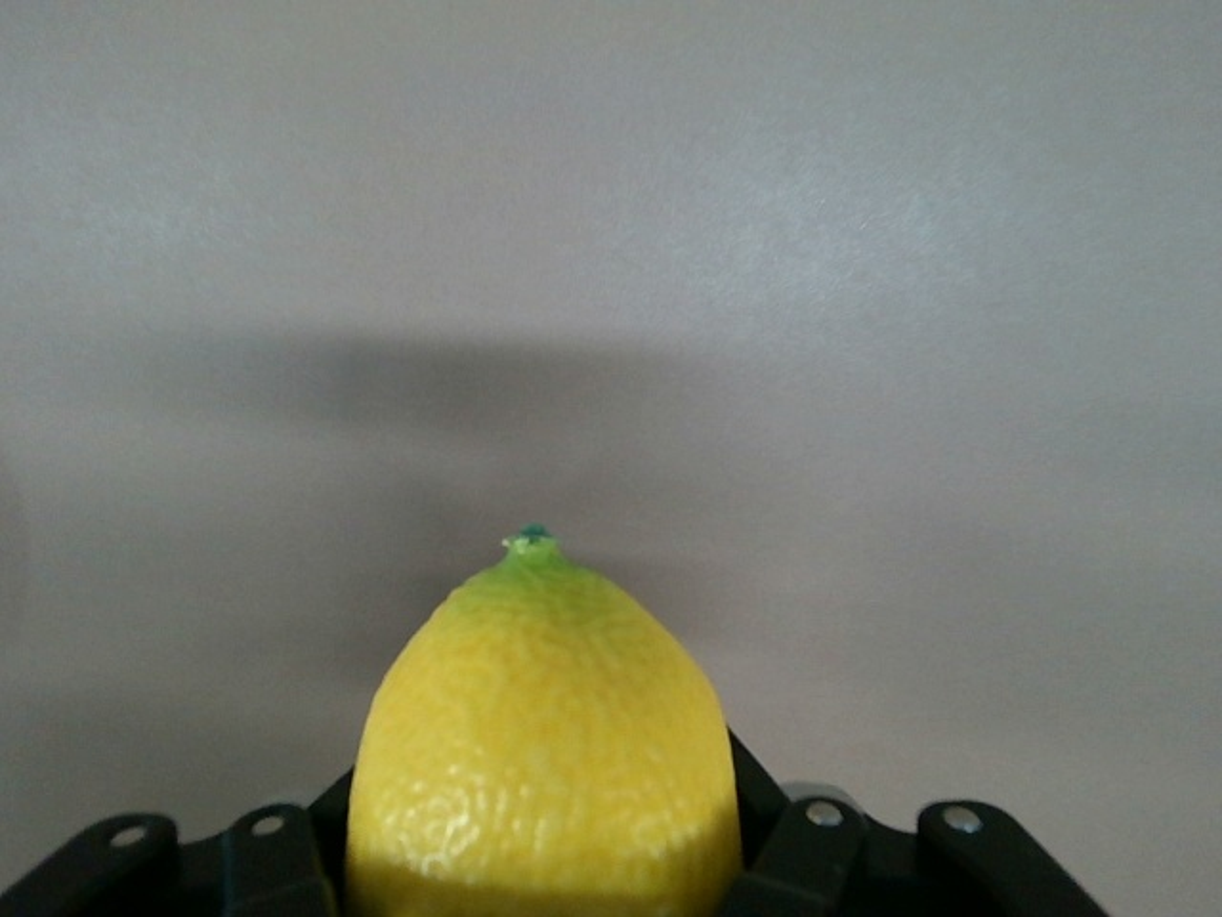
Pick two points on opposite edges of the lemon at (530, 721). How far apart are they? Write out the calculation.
Actual size ≈ 5.3 cm
Endpoints: (367, 721), (724, 721)
Apparent size = 724 − 367 = 357 px
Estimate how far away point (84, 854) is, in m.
0.100
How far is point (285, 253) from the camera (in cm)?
26.2
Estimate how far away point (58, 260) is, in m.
0.268
